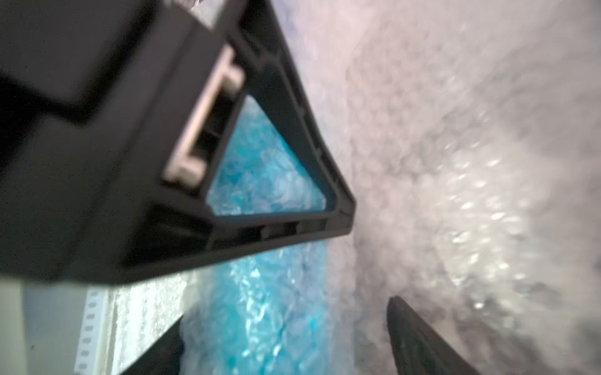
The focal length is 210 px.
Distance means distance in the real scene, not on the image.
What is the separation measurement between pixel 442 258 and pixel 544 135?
0.073 m

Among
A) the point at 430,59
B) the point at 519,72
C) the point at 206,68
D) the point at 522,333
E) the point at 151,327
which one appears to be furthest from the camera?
the point at 151,327

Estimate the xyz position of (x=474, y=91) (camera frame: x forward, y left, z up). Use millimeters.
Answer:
(119, -100, 51)

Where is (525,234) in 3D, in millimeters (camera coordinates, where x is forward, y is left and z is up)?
(97, -105, -20)

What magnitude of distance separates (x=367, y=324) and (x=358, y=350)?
14 millimetres

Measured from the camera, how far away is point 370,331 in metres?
0.116

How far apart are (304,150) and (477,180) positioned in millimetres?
97

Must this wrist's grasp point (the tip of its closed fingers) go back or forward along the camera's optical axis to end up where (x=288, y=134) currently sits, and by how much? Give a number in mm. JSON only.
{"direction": "back", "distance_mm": 19}

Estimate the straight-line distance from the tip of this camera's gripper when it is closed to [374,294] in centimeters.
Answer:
4.9

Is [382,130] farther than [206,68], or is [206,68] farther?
[382,130]

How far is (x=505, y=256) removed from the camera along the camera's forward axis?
9.9cm

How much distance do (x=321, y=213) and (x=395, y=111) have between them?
0.308ft

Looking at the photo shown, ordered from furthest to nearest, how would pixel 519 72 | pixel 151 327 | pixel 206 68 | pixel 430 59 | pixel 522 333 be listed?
pixel 151 327, pixel 430 59, pixel 519 72, pixel 522 333, pixel 206 68

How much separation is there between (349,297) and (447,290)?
0.050 metres

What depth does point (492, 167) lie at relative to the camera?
10.8cm

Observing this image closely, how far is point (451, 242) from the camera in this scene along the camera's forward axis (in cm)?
10.9

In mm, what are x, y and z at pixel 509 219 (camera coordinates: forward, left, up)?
(101, -101, -14)

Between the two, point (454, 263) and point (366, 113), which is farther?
point (366, 113)

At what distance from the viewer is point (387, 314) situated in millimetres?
94

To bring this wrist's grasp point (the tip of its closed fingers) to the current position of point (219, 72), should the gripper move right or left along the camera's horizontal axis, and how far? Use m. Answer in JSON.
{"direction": "left", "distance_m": 0.018}

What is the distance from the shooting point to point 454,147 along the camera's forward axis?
11.7 cm

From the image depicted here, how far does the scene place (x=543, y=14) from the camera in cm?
11.2

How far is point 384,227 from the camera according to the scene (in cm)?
12.5

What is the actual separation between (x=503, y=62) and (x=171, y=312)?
291 mm

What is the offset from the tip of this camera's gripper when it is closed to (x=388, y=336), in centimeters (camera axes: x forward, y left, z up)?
(1.7, -4.7, -2.3)

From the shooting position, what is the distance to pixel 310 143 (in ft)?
0.249

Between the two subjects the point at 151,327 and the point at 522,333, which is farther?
the point at 151,327
